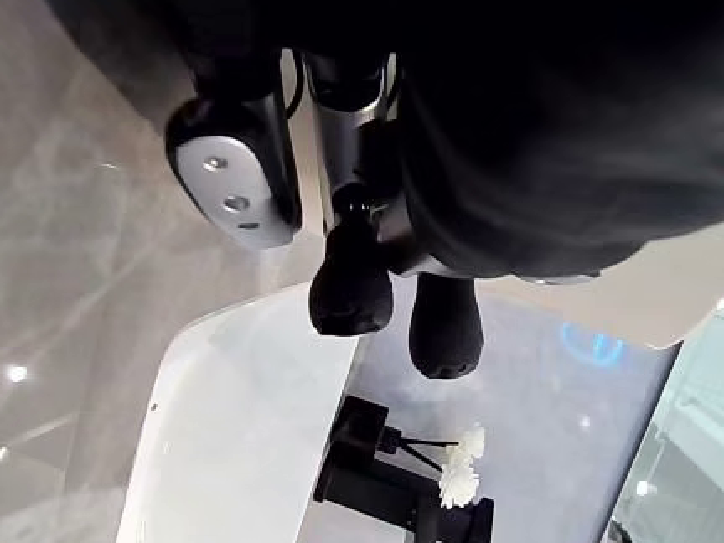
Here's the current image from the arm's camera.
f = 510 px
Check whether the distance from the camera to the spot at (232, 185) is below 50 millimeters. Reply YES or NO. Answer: NO
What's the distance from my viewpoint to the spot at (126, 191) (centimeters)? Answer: I'd estimate 9.4 centimeters.
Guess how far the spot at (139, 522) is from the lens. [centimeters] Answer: It's about 41.6 centimeters away.
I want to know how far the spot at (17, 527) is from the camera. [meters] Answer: Close to 0.094 meters.
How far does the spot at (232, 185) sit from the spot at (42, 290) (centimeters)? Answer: I get 3.5 centimeters.
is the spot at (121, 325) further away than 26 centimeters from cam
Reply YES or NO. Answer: NO
